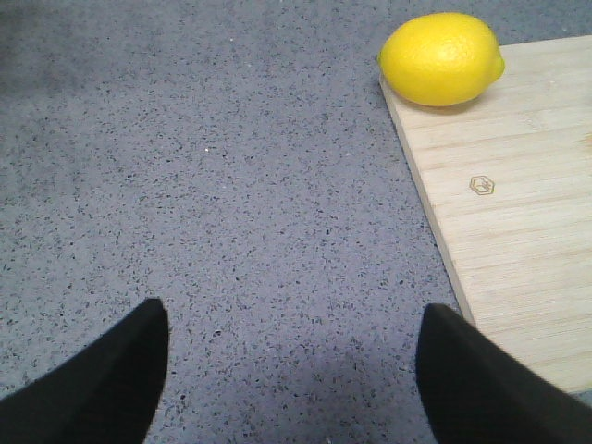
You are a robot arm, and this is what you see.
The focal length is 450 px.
(1) Calculate the gripper-frame translation, excluding approach, that aligns the gripper with the lemon. Use mm. No need to be exact. Don't use digits.
Solution: right by one hundred four millimetres, up by fifty-four millimetres
(2) Is the pale wooden board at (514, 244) within a radius of 300 millimetres around the gripper fingertips?
Solution: yes
(3) Measured only along the gripper's pointing direction, how far away from the fingertips is the lemon in mm? No need to be exact. Don't use digits.
Solution: two hundred thirty-four millimetres
